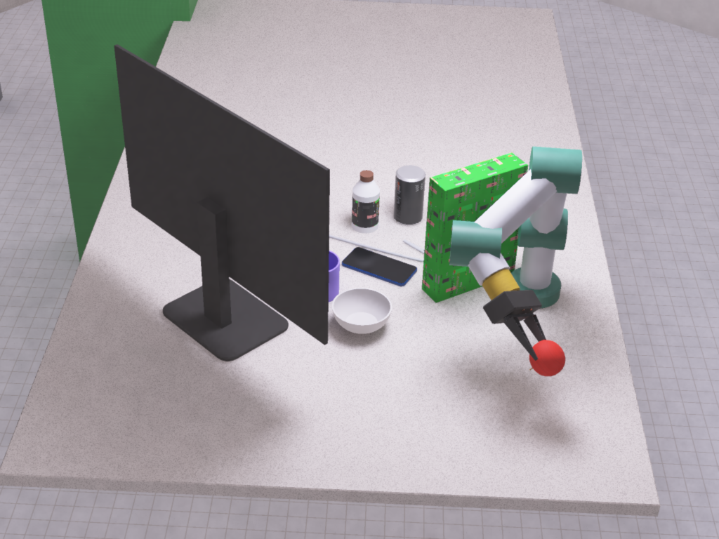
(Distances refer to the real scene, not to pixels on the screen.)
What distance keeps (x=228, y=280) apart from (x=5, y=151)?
2639 millimetres

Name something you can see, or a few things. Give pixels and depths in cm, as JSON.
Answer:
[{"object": "bottle", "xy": [365, 203], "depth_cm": 255.0}]

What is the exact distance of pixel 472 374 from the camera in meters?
2.23

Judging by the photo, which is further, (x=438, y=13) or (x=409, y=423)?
(x=438, y=13)

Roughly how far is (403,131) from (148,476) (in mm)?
1274

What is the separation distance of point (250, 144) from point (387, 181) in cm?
79.8

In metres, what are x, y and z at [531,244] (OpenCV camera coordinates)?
(0.340, -0.049, 2.320)

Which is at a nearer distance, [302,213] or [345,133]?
[302,213]

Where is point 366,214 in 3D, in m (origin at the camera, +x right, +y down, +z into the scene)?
(0.016, -0.120, 2.567)

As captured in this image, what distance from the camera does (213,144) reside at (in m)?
2.10

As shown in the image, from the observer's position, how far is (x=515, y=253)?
245.1cm

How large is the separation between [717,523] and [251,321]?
1.55m

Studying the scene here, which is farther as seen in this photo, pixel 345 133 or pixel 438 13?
pixel 438 13

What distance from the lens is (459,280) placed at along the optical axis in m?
2.40

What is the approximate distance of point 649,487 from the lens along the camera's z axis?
6.602 feet

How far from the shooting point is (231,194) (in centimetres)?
212.5

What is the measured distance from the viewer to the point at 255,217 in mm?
2098

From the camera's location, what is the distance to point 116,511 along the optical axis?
3.14 metres
